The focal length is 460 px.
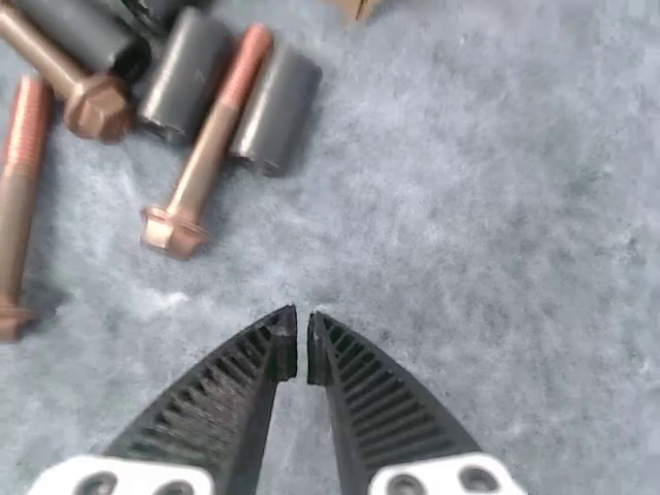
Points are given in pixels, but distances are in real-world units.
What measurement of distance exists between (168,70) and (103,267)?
0.060m

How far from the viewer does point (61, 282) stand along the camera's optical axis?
13.7cm

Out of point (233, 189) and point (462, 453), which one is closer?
point (462, 453)

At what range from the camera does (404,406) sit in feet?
0.304

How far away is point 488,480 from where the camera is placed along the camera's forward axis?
7.5 cm

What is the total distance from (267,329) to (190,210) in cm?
4.3

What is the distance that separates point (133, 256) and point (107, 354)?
0.029m

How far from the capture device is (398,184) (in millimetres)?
151

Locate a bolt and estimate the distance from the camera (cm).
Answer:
(207,143), 13.6 cm

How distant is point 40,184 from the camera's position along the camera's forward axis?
0.460 feet

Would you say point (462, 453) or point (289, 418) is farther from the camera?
point (289, 418)

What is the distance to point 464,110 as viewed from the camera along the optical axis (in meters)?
0.156

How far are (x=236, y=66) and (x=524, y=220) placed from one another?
10.3 centimetres

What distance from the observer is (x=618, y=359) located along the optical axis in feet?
0.487

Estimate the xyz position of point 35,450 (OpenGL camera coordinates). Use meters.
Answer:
(-0.086, -0.057, -0.131)

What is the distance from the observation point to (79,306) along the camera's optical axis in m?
0.137

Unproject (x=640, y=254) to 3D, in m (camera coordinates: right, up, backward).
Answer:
(0.099, -0.002, -0.153)

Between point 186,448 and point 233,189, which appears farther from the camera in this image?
point 233,189
